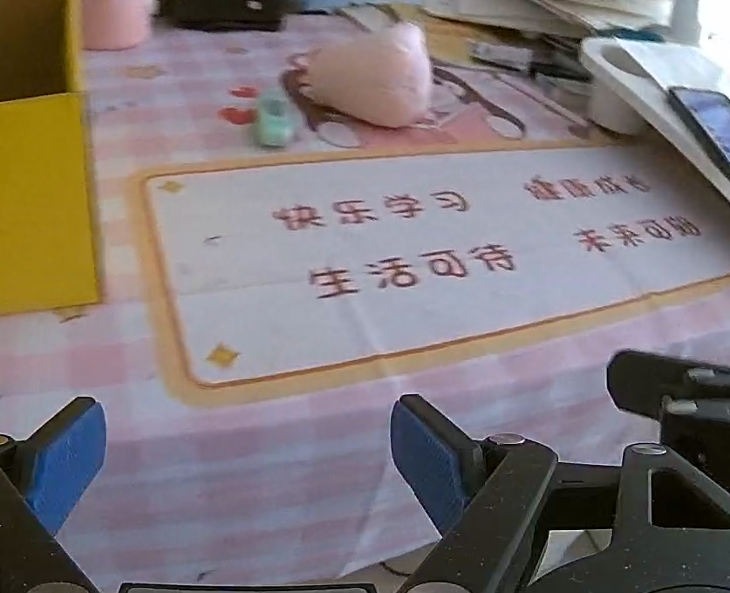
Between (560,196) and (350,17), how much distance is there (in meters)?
0.409

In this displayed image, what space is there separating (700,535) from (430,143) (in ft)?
1.517

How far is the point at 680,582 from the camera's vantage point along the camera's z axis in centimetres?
6.4

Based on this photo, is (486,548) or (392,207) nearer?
(486,548)

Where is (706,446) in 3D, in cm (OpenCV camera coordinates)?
(8.1, 3.5, 13.5)

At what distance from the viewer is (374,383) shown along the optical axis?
30.6 centimetres

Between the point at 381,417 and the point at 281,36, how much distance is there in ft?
1.649

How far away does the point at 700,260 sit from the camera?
0.443m

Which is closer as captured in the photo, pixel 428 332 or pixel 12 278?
pixel 12 278

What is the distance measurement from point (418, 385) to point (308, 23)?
0.541 meters

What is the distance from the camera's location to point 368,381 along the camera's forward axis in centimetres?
30.6

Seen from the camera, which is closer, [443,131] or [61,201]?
[61,201]

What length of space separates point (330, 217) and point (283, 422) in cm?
16.3

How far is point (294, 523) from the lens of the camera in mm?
335

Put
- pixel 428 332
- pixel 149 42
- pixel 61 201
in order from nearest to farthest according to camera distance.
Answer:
pixel 61 201
pixel 428 332
pixel 149 42

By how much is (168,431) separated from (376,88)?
0.322 metres

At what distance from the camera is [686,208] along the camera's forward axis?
504 mm

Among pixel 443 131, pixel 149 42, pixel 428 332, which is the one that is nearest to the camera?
pixel 428 332

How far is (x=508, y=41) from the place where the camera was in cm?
75.0

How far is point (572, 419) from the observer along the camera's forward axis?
1.204 feet

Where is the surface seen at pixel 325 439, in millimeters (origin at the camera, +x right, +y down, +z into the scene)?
(-17, 66, 294)

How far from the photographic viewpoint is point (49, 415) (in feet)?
0.837

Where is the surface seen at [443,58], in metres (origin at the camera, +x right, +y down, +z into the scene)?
(0.090, -0.251, 0.665)
